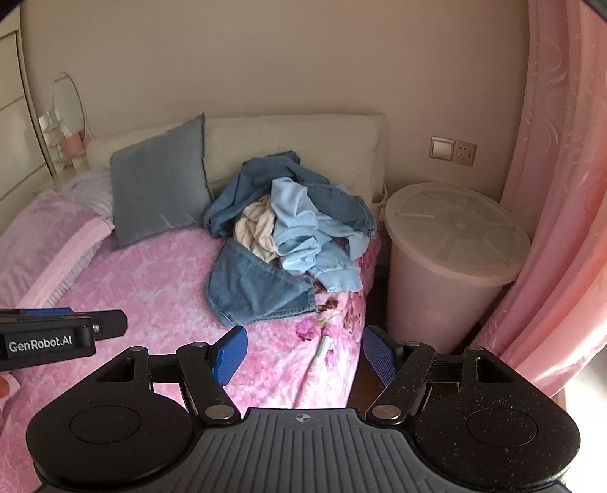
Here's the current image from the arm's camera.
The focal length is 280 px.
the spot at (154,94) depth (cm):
99.5
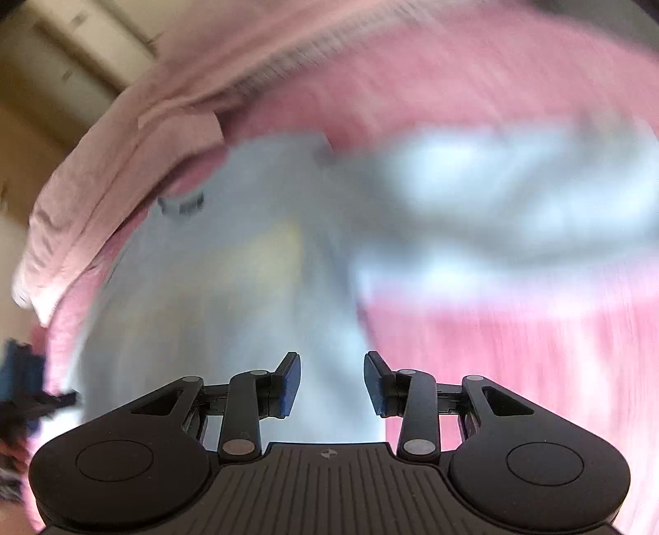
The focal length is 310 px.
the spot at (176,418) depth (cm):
6.3
